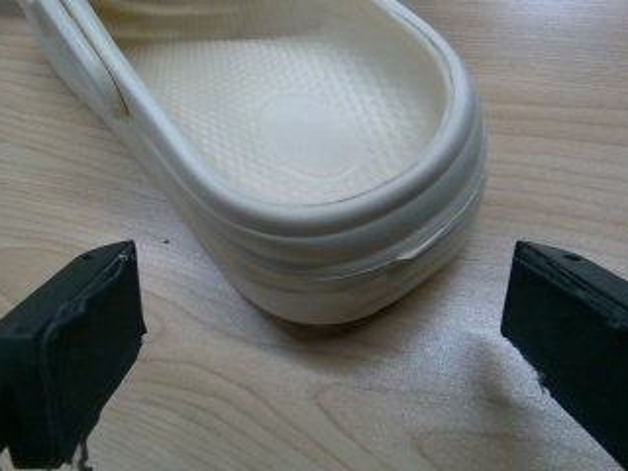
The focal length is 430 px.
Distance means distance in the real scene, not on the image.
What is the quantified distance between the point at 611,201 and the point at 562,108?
0.131 feet

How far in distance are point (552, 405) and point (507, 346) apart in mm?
17

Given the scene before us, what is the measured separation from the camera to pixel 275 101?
14.0 centimetres

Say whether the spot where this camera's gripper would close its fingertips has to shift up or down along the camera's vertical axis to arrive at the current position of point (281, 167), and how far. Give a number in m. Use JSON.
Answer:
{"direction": "up", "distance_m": 0.026}

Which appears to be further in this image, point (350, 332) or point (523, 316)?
point (350, 332)

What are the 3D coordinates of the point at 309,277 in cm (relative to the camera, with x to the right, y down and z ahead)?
(-0.1, 1.0, 10.0)

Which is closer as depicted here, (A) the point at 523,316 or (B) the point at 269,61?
(A) the point at 523,316

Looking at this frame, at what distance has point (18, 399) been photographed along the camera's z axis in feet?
0.19

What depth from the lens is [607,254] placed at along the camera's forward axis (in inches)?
5.10

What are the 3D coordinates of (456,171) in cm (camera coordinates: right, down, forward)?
(3.1, -1.4, 9.6)

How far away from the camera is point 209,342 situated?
0.443ft

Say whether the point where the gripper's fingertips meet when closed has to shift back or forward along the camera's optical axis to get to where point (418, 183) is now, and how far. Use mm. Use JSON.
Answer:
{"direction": "back", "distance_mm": 21}

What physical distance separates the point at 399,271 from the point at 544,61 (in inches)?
4.79

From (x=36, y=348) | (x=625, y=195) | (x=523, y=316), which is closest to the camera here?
(x=36, y=348)

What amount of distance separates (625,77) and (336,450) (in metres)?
0.16

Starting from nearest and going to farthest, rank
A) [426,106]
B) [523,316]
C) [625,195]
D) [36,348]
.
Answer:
1. [36,348]
2. [523,316]
3. [426,106]
4. [625,195]

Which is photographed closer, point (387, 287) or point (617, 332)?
point (617, 332)

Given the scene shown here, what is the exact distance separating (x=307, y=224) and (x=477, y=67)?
0.12 m

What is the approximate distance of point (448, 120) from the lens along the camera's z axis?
0.314 ft

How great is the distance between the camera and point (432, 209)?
0.10 metres

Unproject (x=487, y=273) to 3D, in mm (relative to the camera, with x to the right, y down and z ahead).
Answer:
(52, 11, 132)

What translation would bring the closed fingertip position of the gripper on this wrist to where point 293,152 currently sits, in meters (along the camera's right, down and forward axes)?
(-0.007, -0.031, 0.014)

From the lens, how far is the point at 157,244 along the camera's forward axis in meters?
0.16

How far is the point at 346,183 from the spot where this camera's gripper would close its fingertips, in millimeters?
22

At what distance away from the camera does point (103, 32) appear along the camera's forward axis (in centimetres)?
11.8

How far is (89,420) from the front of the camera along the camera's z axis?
68 mm

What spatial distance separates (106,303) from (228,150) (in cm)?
6.9
